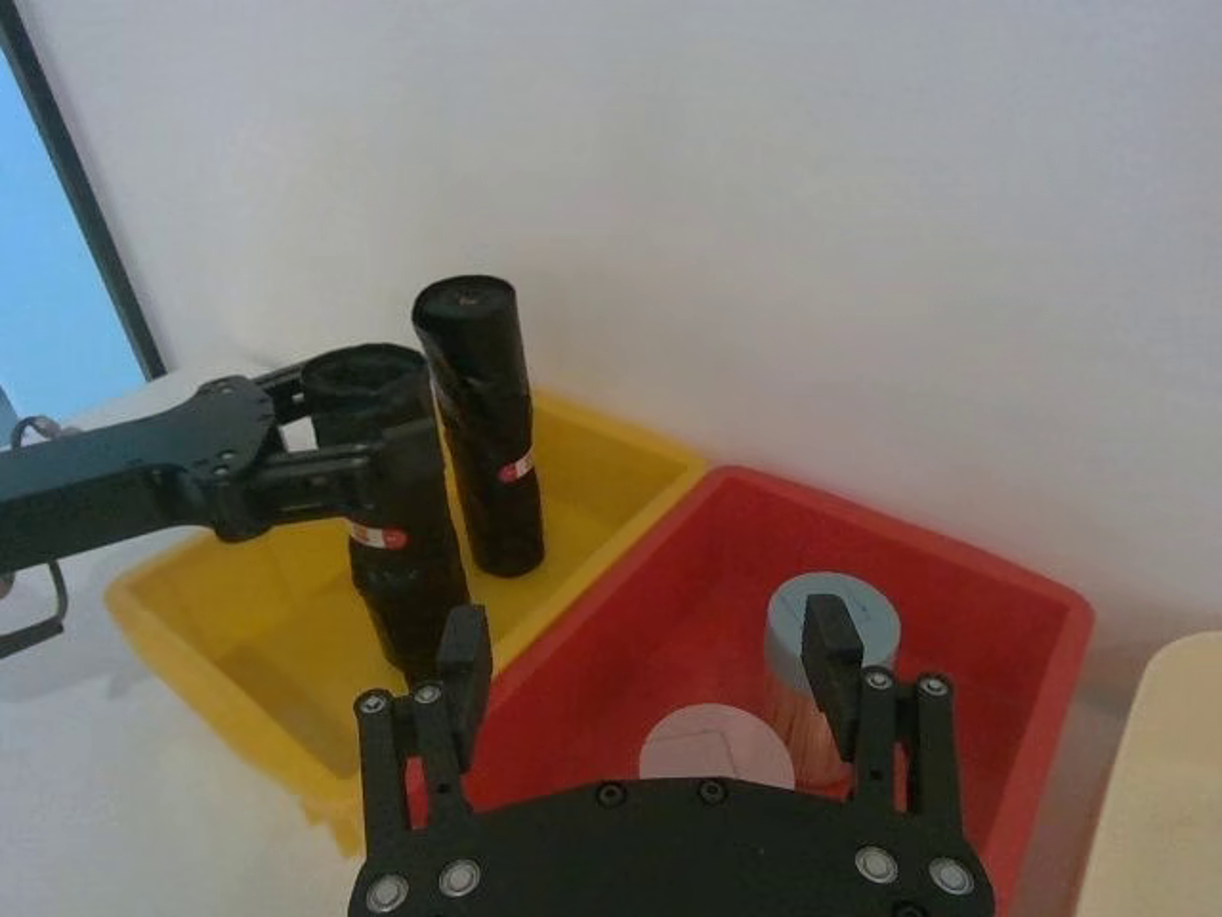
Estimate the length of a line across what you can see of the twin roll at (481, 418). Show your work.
Actual size ≈ 16.7 cm
Opposite edges: (459, 278), (506, 578)
Size in pixels = √((506 − 459)² + (578 − 278)²) = 304 px
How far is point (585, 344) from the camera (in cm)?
45.6
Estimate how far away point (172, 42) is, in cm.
52.3
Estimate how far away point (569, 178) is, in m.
0.405
